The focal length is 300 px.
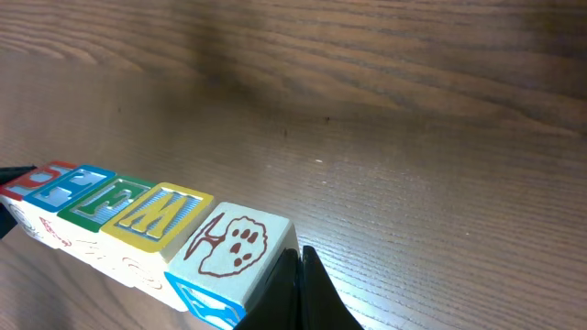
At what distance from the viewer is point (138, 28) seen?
1.061ft

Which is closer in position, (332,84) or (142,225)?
(142,225)

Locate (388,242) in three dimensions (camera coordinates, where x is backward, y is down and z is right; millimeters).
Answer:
(-218, 58, 72)

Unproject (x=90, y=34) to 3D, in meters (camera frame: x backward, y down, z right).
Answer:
(-0.352, -0.155, -0.240)

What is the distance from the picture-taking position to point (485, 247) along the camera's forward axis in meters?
0.196

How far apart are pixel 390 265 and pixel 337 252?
1.56 inches

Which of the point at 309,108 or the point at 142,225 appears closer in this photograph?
the point at 142,225

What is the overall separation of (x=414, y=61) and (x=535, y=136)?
93mm

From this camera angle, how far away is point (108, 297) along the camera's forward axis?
1.012 ft

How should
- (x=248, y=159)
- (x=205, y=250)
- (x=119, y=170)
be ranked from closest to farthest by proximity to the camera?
(x=205, y=250) → (x=248, y=159) → (x=119, y=170)

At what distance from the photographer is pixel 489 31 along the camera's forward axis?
204 millimetres

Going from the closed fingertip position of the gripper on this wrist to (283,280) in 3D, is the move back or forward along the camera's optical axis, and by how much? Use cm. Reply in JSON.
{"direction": "back", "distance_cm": 2.4}

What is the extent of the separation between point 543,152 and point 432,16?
120 mm

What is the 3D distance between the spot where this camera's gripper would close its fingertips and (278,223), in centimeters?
1.6

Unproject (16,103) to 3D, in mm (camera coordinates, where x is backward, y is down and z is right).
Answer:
(-393, -81, -365)

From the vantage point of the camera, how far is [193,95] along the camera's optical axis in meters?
0.290

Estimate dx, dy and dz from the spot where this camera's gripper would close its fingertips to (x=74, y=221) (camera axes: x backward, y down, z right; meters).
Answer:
(-0.020, -0.012, -0.084)

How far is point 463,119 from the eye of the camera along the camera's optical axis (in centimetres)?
20.6

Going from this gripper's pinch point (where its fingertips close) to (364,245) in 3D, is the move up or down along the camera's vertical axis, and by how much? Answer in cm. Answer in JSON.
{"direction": "down", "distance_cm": 2.6}

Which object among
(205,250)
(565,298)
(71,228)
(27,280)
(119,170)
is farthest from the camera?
(27,280)

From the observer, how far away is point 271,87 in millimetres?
260

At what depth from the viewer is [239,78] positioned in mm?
272

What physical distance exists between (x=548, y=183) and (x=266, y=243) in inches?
7.69

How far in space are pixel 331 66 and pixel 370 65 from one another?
0.101ft

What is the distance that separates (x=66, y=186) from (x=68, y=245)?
0.027 meters

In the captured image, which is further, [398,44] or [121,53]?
[121,53]

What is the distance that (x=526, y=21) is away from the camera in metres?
0.197
